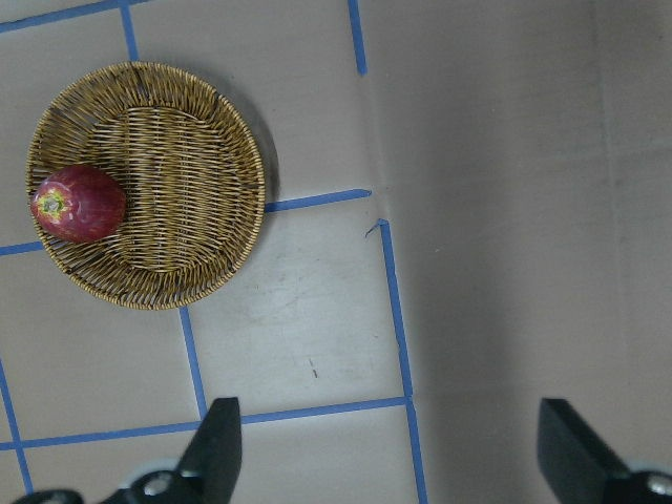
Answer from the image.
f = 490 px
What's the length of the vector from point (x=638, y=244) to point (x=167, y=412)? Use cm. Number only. 55.0
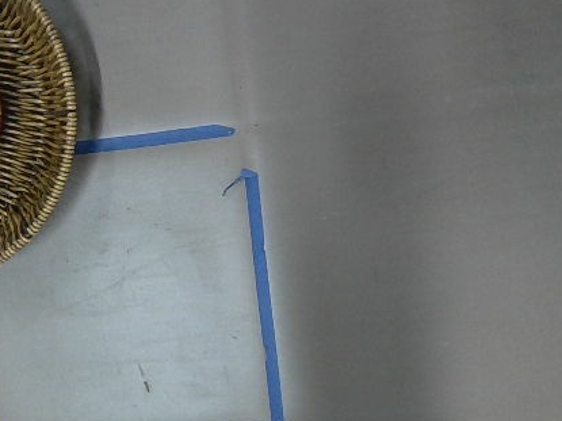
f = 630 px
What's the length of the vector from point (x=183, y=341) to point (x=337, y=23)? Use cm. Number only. 26.3
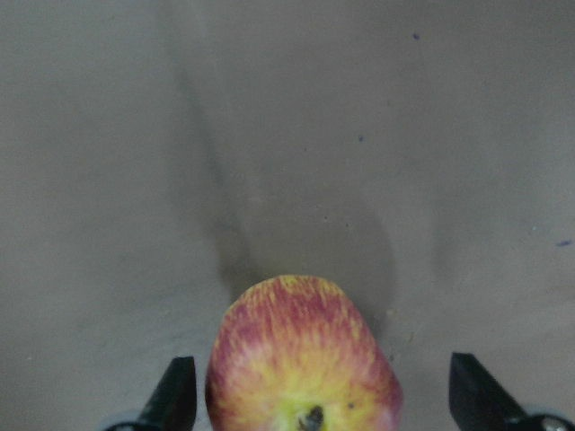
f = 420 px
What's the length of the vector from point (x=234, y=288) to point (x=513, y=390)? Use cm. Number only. 13.2
